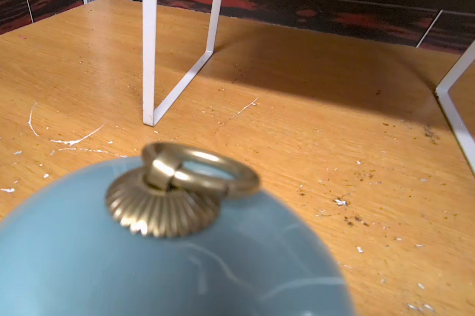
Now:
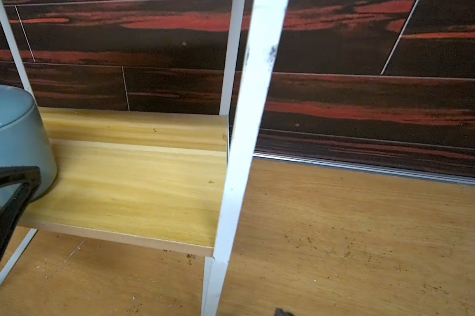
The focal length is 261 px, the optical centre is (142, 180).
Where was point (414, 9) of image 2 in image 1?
out of view
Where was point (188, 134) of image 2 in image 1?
out of view
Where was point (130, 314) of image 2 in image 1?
[361, 178]
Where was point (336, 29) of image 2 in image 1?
out of view
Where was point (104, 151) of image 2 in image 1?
out of view
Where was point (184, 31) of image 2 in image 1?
out of view
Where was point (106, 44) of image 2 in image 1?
out of view
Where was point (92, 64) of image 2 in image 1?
out of view
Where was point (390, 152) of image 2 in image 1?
out of view
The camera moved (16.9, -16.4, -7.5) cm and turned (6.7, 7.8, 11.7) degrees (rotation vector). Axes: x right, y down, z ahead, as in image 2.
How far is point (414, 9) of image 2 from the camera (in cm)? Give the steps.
Same point in image 1: out of view, so can't triangulate
Depth by eye ~ 35.6 cm
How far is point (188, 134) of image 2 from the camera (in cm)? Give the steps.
Same point in image 1: out of view, so can't triangulate
Depth by eye ~ 30.7 cm
